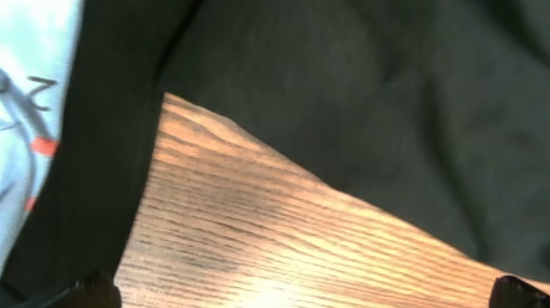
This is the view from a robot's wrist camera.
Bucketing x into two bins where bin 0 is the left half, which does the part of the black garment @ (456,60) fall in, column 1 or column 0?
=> Column 1
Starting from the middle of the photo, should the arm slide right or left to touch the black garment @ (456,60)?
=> Right
